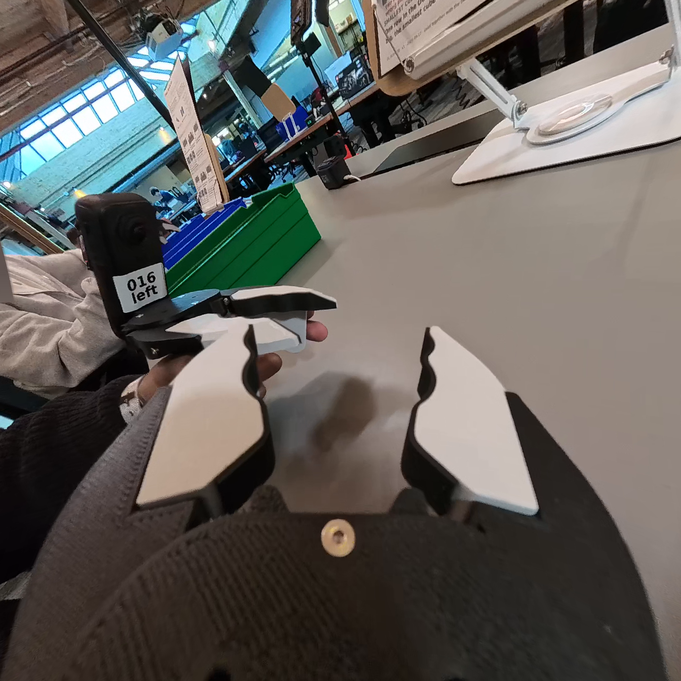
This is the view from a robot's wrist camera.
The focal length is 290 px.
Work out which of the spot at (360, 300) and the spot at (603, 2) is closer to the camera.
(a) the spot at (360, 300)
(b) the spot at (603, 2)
(a) the spot at (360, 300)
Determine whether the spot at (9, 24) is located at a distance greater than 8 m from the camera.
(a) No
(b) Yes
(a) No
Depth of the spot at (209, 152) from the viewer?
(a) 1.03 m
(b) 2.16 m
(a) 1.03 m
